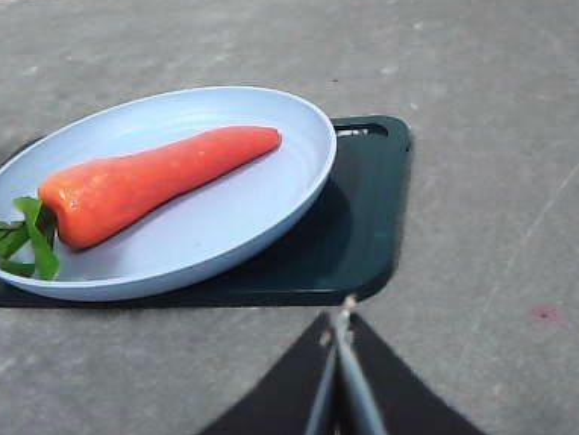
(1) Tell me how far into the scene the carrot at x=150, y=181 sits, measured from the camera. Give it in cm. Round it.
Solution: 37 centimetres
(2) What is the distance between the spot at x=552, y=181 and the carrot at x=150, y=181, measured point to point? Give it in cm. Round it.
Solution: 21 centimetres
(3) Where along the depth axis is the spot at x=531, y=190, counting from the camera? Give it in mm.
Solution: 347 millimetres
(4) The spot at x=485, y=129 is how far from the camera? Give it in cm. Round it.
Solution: 40 centimetres
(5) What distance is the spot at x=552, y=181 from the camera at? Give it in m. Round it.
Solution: 0.35 metres
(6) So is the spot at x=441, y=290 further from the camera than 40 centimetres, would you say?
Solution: no
